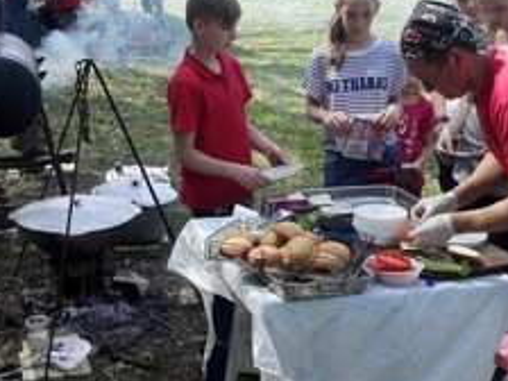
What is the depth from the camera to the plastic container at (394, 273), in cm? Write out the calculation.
Opposite edges: (363, 267), (420, 271)
Actual span parallel to the image plane ~ 17.5 cm
Apparent span = sqrt((420 - 363)**2 + (271 - 267)**2) = 57 px
Focal length ~ 830 px
Depth = focal length * actual span / apparent span = 830 * 17.5 / 57 = 254.8 cm
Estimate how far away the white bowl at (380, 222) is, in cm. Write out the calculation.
Opposite edges: (352, 220), (408, 220)
Actual span parallel to the image plane ~ 18.9 cm
Apparent span = 408 - 352 = 56 px
Depth = focal length * actual span / apparent span = 830 * 18.9 / 56 = 280.1 cm
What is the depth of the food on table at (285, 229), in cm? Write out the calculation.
Opposite edges: (272, 231), (301, 227)
Actual span parallel to the image plane ~ 9.5 cm
Apparent span = sqrt((301 - 272)**2 + (231 - 227)**2) = 29 px
Depth = focal length * actual span / apparent span = 830 * 9.5 / 29 = 271.9 cm
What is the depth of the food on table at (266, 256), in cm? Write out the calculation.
Opposite edges: (247, 257), (281, 254)
Actual span parallel to the image plane ~ 10.4 cm
Apparent span = sqrt((281 - 247)**2 + (257 - 254)**2) = 34 px
Depth = focal length * actual span / apparent span = 830 * 10.4 / 34 = 253.9 cm
